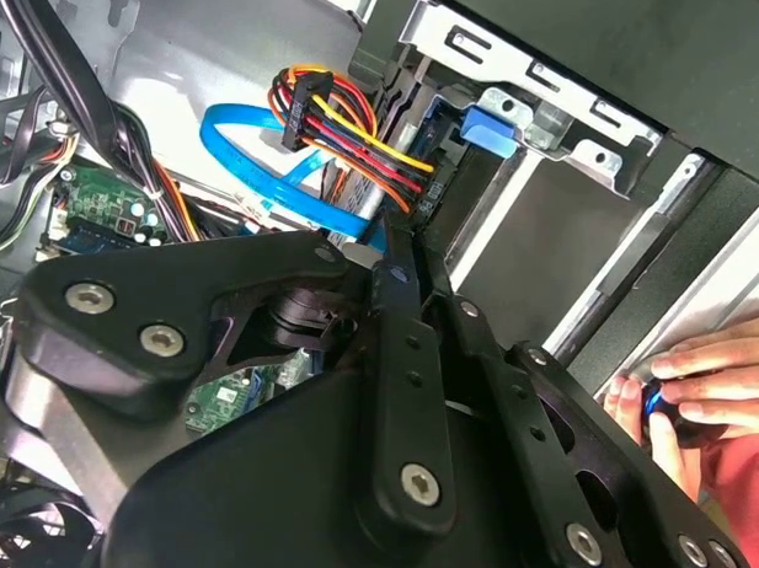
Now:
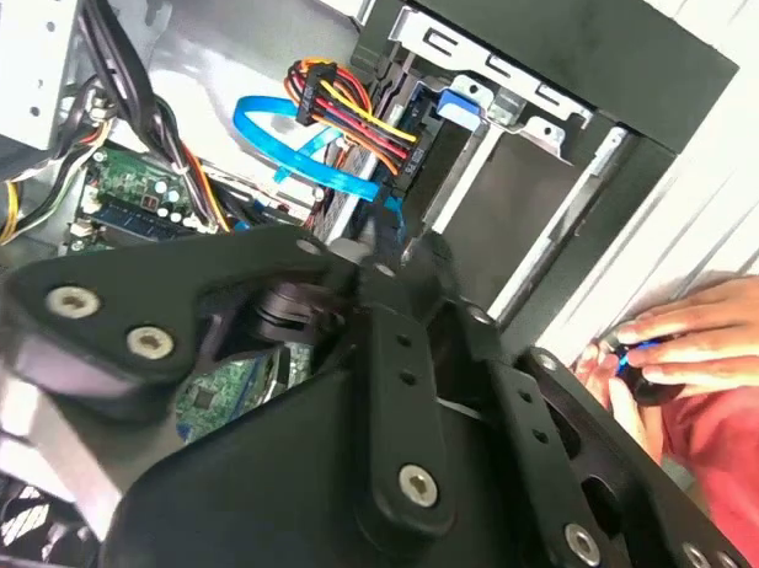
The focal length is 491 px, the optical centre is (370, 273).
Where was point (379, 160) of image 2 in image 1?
[385, 194]
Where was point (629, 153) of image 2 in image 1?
[706, 186]
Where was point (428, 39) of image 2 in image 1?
[452, 42]
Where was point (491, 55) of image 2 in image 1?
[535, 63]
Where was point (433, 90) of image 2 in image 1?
[455, 106]
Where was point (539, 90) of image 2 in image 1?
[595, 107]
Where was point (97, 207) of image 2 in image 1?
[65, 232]
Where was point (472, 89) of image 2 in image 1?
[507, 105]
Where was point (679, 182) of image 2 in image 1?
hidden
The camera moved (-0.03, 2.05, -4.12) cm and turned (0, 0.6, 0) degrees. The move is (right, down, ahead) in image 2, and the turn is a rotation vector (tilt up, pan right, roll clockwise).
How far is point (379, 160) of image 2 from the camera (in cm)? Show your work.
In image 1: (385, 194)
Lens distortion: small
Corrected for the turn = (385, 194) rotated by (0, -0.6, 0) degrees = (380, 194)
Parallax in y = 194 - 160 = 34 px
Pixels from centre = 194 - 273 = -79 px
Depth = (focal length * move down - pixels from centre * move ahead) / parallax = (491 * 2.05 - (-79) * (-4.12)) / 34 = (1006.55 - 325.48) / 34 = 681.07 / 34 = 20.0 cm
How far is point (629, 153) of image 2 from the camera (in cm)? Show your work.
In image 1: (706, 186)
Lens distortion: small
Corrected for the turn = (706, 186) rotated by (0, -0.6, 0) degrees = (699, 187)
Parallax in x = 699 - 629 = 70 px
Pixels from centre = 699 - 370 = 329 px
Depth = (focal length * move right - pixels from centre * move ahead) / parallax = (491 * (-0.03) - 329 * (-4.12)) / 70 = (-14.73 - (-1355.48)) / 70 = 1340.75 / 70 = 19.2 cm
